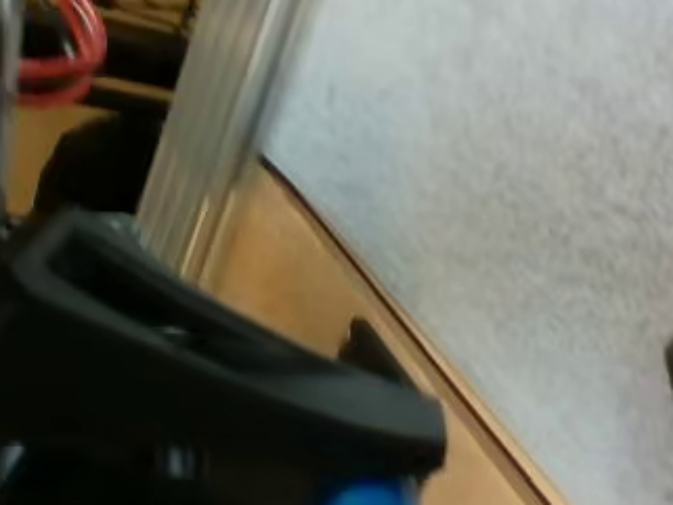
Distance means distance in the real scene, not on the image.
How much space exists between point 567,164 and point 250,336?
0.231 m

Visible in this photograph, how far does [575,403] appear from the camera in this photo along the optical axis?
0.398 metres

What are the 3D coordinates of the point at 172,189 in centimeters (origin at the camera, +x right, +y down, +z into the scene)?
(-8.5, -3.2, 66.5)

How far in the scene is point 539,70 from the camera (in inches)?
17.20

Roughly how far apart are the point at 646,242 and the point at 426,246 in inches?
4.57

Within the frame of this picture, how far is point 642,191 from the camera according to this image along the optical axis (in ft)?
1.262

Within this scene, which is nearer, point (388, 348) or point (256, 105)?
point (388, 348)

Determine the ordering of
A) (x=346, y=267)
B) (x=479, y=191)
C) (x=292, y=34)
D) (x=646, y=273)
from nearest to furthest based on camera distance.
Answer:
(x=646, y=273)
(x=479, y=191)
(x=346, y=267)
(x=292, y=34)

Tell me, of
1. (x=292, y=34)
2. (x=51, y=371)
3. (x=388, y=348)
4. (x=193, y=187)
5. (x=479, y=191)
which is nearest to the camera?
(x=51, y=371)

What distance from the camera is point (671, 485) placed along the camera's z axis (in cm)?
35.8

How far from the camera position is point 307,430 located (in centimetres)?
18.8

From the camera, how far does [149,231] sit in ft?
2.248

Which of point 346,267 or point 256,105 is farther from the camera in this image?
point 256,105

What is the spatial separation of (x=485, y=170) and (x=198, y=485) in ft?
0.912

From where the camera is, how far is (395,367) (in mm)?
485

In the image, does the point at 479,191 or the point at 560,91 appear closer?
the point at 560,91

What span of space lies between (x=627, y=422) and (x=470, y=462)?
0.079 meters

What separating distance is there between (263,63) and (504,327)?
222 mm

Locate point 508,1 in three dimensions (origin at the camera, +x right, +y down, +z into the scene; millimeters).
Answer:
(61, -89, 458)

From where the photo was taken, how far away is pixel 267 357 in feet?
0.670

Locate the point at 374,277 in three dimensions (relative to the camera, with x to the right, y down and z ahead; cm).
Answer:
(1.5, 1.0, 51.3)

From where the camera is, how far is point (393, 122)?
514mm
